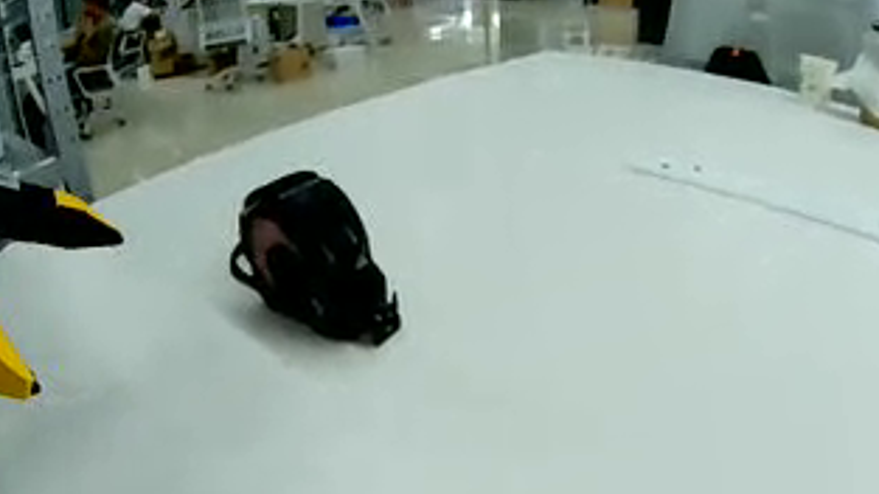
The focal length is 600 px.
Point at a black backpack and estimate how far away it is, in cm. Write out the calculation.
Position in the image: (315, 262)
Edges: (270, 184), (337, 342)
Apparent span = √((337 − 270)² + (342 − 184)²) = 172 px
True span ≈ 9.8 cm
Depth = focal length × true span ÷ apparent span = 600 × 9.8 ÷ 172 = 34.2 cm
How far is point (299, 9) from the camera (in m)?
4.51
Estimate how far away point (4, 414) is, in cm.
28.8
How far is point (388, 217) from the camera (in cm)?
48.2
